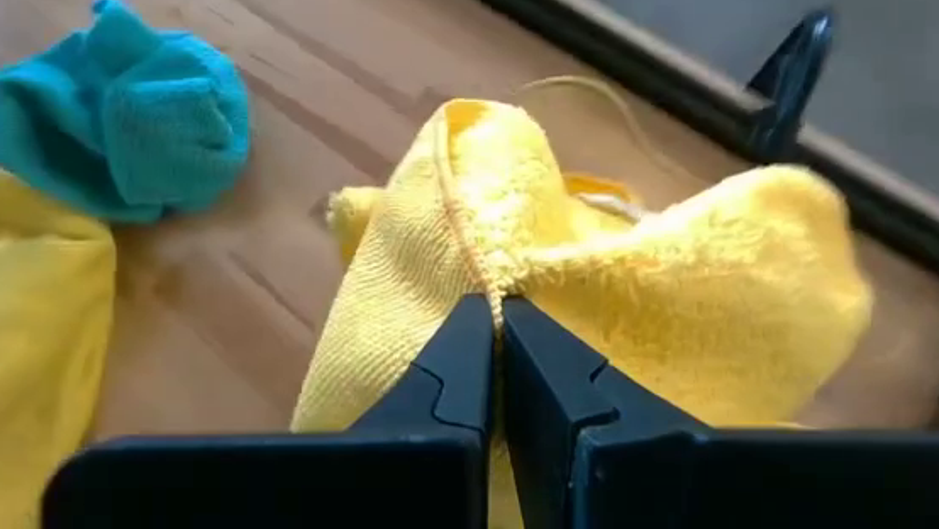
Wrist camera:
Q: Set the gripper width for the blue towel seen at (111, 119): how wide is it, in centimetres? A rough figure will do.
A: 13 cm
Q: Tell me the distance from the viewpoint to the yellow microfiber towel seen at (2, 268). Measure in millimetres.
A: 280 mm
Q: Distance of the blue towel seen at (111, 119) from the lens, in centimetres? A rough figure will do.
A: 28 cm
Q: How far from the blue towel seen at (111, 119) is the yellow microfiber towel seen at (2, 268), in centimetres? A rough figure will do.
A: 9 cm
